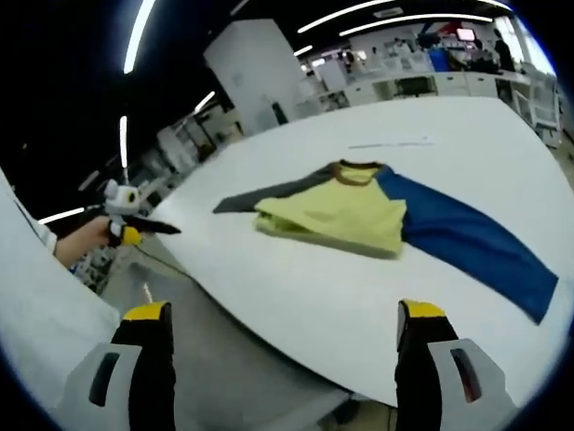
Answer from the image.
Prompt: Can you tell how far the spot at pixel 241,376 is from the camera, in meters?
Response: 0.203 meters.

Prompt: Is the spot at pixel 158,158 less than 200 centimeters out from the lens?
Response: No.

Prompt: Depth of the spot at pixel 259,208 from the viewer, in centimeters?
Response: 45.4 centimeters.

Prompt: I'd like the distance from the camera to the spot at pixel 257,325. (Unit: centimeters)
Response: 27.1 centimeters.

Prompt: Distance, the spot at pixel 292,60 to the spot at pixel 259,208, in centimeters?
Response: 352.6 centimeters.

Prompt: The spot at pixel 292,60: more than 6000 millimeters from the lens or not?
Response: No.

